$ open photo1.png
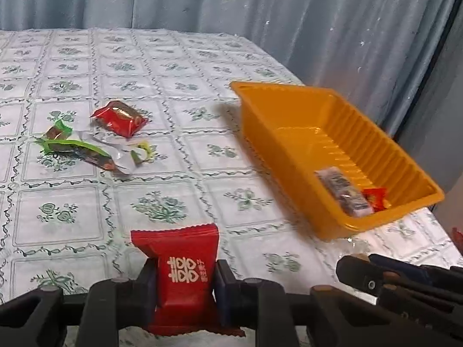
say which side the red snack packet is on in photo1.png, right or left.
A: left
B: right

A

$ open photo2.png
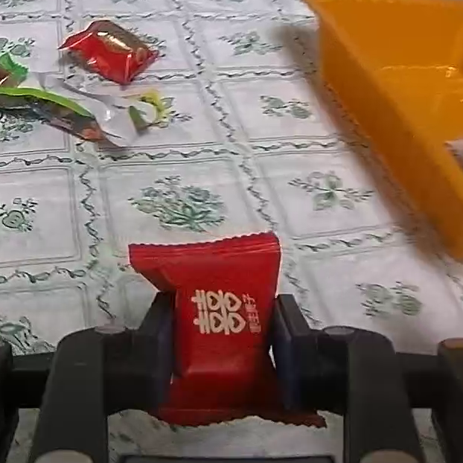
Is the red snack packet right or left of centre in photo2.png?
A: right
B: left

B

